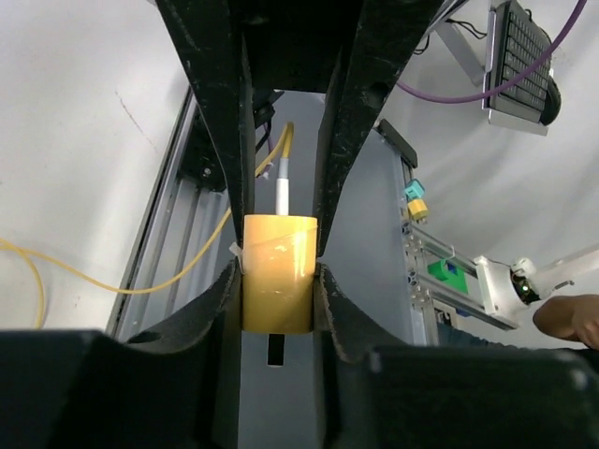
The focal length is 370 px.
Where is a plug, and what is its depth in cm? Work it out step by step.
Location: (276, 267)
Edge pixels: (244, 273), (313, 276)
Size in pixels = √((313 − 244)² + (276 − 273)²) = 69 px
Actual size ≈ 2.5 cm
Depth = focal length × actual size / size in pixels = 370 × 2.5 / 69 = 13.4 cm
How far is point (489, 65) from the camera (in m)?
0.52
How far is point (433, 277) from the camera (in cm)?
78.2
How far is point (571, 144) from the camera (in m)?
1.04
